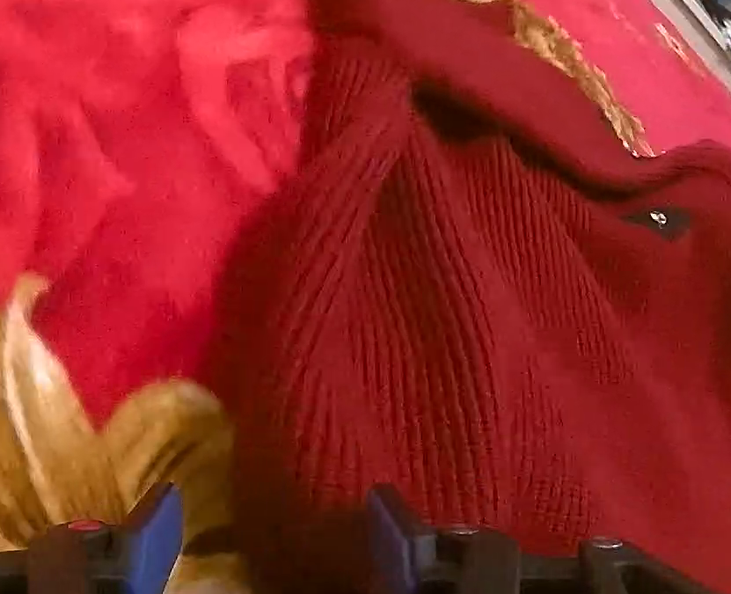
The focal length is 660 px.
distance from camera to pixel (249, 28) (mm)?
The depth is 330 millimeters.
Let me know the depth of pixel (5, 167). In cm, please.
I'd say 20.2 centimeters.
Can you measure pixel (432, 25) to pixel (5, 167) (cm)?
roughly 26.8 centimeters
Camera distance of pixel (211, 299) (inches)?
It's 9.3 inches away.
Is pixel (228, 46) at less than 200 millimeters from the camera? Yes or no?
no
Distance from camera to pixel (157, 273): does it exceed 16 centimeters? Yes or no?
yes
